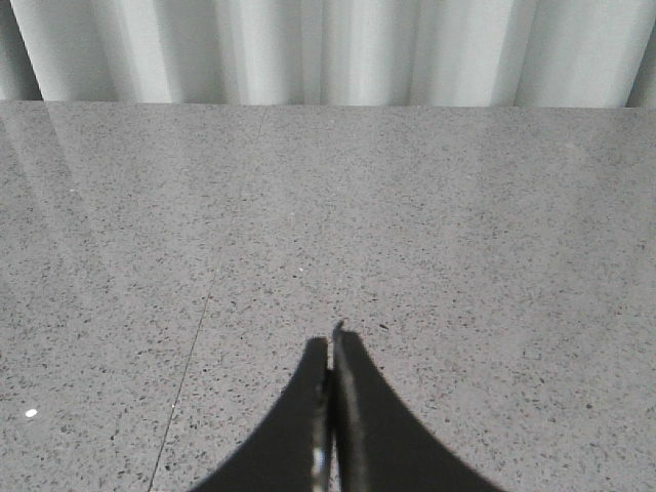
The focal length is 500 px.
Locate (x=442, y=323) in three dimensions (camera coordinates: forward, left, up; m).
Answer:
(0.339, -0.079, -0.060)

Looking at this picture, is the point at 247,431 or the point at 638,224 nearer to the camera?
the point at 247,431

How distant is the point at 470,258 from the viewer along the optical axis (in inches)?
15.42

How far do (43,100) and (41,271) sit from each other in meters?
0.338

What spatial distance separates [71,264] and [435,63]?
1.515 feet

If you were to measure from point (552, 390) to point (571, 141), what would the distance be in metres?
0.339

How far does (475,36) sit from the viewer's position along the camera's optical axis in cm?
58.1

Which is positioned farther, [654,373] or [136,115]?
[136,115]

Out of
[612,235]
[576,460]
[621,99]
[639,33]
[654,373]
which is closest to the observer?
[576,460]

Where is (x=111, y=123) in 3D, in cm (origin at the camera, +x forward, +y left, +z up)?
(57.6, 24.2, 12.5)

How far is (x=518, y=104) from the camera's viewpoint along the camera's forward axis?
65.4 centimetres

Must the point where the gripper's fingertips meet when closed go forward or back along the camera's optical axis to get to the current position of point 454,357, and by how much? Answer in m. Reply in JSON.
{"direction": "forward", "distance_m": 0.201}

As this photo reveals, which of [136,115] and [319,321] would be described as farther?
[136,115]

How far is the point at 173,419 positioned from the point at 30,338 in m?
0.121

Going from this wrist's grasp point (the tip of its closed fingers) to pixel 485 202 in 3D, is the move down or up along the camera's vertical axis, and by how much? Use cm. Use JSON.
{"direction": "up", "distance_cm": 6.0}

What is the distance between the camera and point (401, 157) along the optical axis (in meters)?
0.519

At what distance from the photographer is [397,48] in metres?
0.589

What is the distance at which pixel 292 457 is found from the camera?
69 millimetres

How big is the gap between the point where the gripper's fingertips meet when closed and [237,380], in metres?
0.203

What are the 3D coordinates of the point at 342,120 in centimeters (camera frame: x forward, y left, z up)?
(58.8, -2.1, 13.2)

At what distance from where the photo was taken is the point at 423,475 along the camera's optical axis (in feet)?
0.208

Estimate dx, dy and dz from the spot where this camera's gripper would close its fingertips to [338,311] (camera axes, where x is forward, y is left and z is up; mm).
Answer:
(232, -7, -21)

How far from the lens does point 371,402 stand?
8.3 centimetres

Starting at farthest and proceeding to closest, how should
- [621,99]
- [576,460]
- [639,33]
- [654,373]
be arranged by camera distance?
[621,99], [639,33], [654,373], [576,460]

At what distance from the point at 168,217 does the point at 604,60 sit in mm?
519

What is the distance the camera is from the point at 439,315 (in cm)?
34.5

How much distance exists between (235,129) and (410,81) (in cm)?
22.8
